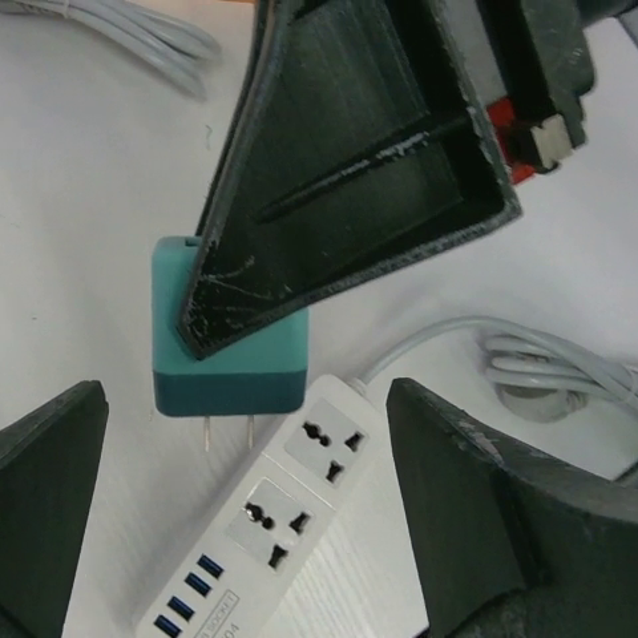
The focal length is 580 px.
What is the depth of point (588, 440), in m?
0.36
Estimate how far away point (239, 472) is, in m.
0.28
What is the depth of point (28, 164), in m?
0.32
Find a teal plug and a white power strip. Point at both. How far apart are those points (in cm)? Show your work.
Teal plug: at (250, 379), depth ≈ 14.8 cm
White power strip: at (222, 590), depth ≈ 26.1 cm
Difference across the image ≈ 10.9 cm
Depth difference = 26.1 - 14.8 = 11.3 cm
Straight-line distance = sqrt(difference across the image^2 + depth difference^2) = sqrt(10.9^2 + 11.3^2) = 15.7 cm
